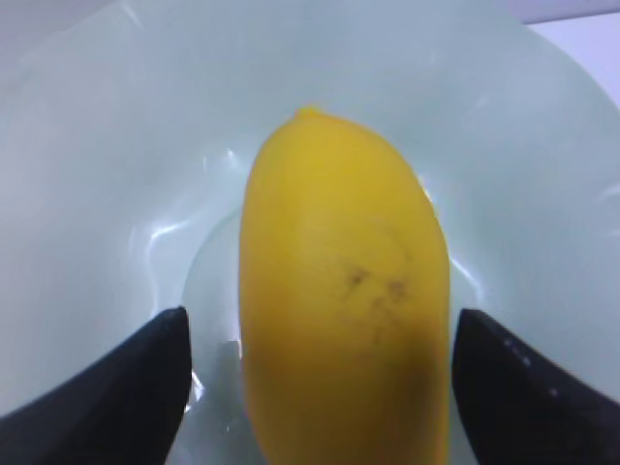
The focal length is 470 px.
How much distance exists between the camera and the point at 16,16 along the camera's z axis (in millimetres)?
239

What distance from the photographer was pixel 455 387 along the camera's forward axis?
118mm

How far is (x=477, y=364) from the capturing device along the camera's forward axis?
10.4 centimetres

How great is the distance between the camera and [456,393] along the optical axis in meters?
0.117

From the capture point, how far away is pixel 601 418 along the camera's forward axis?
72 mm

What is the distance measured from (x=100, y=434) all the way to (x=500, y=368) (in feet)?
0.237

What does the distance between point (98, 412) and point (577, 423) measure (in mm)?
73

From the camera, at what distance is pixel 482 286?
18.0 centimetres

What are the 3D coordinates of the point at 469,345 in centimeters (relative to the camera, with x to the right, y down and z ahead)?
(3.5, 2.9, 10.8)

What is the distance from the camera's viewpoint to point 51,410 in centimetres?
7.5

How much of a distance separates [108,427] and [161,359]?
0.023m

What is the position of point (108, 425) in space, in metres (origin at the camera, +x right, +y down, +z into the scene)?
(-0.034, 0.034, 0.078)

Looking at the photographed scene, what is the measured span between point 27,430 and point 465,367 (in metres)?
0.087

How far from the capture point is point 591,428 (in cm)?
6.9

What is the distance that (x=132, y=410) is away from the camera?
0.288 feet

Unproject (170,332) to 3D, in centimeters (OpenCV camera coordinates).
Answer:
(-3.2, 2.5, 10.5)
